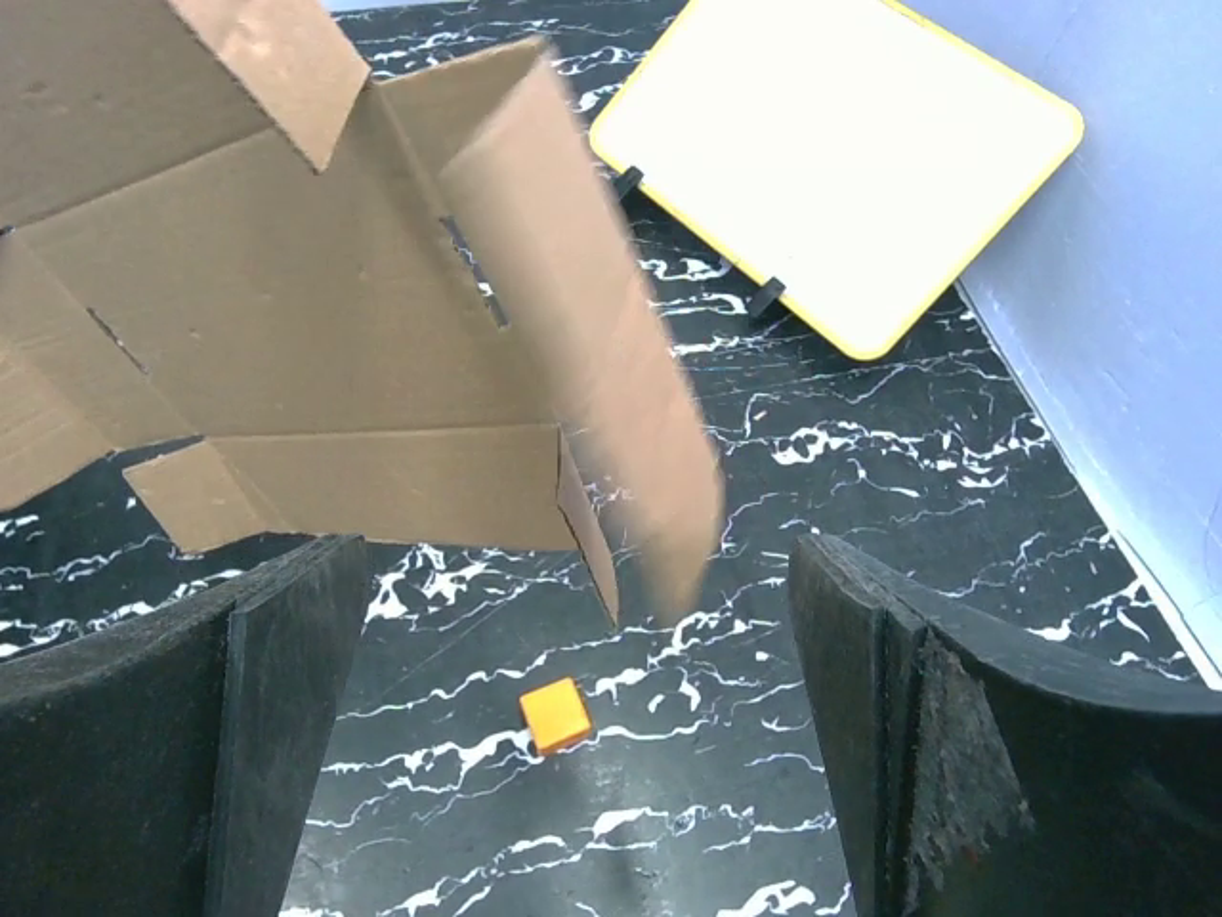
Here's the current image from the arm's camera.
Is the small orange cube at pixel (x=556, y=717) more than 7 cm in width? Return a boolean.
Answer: false
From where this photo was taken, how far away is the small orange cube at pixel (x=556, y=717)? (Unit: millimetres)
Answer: That's 381 mm.
